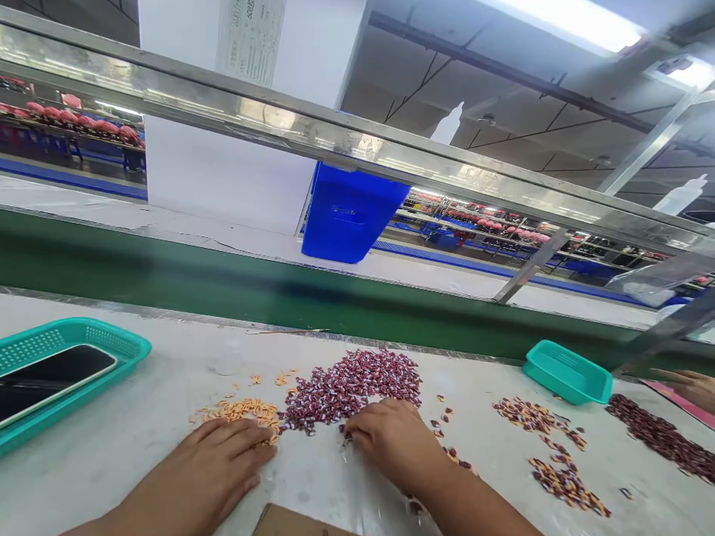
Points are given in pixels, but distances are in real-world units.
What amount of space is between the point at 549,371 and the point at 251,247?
0.991m

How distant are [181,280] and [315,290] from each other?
37.4 centimetres

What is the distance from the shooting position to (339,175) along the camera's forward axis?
0.825m

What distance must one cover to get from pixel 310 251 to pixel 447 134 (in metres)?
0.694

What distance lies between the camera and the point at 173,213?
101.9 cm

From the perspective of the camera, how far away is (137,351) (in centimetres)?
32.2

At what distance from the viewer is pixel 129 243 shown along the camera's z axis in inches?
27.27

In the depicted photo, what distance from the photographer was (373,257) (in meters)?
1.289

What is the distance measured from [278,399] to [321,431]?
82 mm

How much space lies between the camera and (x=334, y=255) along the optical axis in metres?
1.006

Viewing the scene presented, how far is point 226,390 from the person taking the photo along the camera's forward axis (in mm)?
342

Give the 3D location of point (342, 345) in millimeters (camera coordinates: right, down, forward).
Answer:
(-32, 218, 512)

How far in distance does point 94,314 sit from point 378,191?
87.2cm

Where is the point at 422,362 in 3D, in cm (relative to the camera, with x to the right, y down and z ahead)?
(14.2, 27.4, 54.1)

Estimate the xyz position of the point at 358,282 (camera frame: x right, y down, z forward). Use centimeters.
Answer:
(0.1, 7.0, 89.1)

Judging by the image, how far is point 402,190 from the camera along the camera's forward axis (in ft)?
2.942

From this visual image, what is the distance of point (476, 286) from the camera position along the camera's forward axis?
1243 mm

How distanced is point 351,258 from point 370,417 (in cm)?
79.0
